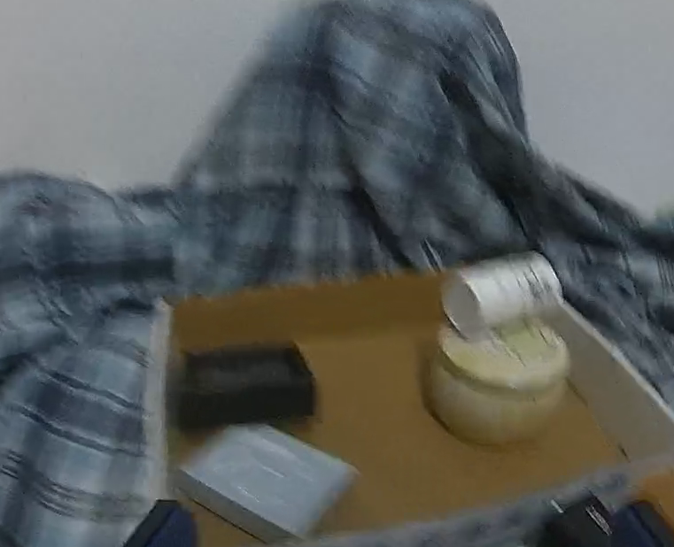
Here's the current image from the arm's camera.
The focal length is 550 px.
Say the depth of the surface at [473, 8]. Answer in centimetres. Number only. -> 35.4
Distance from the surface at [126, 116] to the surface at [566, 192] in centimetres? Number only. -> 38.0
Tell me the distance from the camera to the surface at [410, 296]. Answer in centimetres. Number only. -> 35.0
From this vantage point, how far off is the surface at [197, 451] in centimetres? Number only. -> 23.7
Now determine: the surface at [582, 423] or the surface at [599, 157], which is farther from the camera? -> surface at [599, 157]
